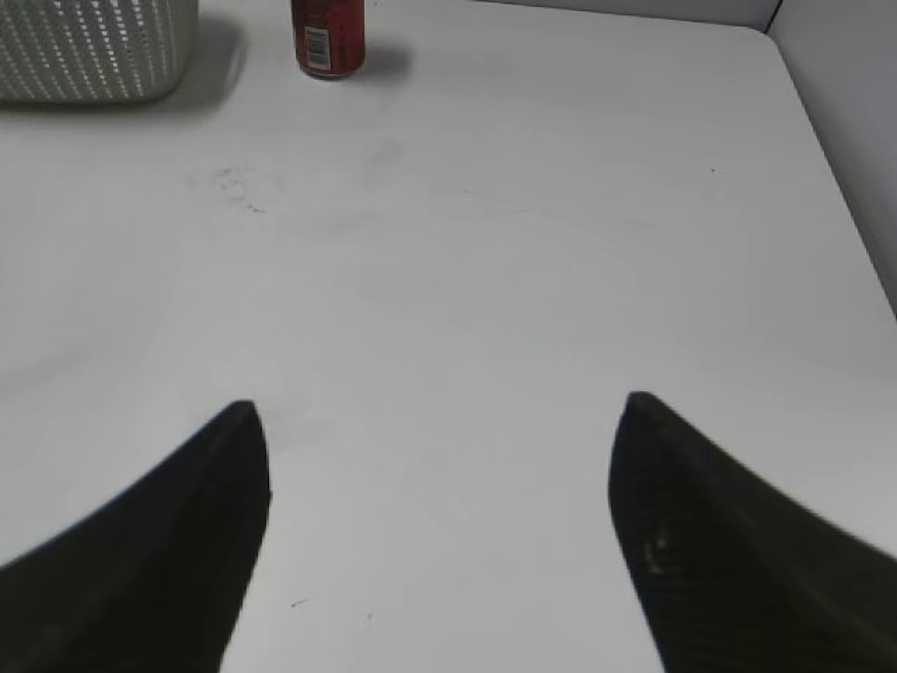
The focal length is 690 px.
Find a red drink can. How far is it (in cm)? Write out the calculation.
Location: (328, 27)
Endpoints: (295, 39), (363, 39)
Apparent size = 363 - 295 = 68 px
True size ≈ 5.1 cm
Depth = focal length · true size / apparent size = 690 · 5.1 / 68 = 51.7 cm
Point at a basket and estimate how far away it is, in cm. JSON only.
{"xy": [66, 49], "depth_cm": 44.9}
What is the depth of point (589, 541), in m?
0.33
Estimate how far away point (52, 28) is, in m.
0.44
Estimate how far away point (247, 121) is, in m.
0.50
